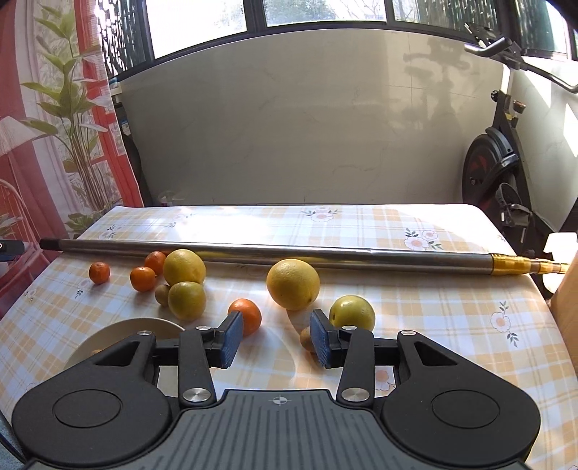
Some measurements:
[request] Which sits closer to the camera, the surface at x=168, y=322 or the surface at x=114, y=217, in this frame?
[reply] surface at x=168, y=322
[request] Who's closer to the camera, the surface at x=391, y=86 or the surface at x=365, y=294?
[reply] surface at x=365, y=294
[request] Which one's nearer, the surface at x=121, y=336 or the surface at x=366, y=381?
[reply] surface at x=366, y=381
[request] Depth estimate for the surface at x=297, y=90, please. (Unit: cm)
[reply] 119.5
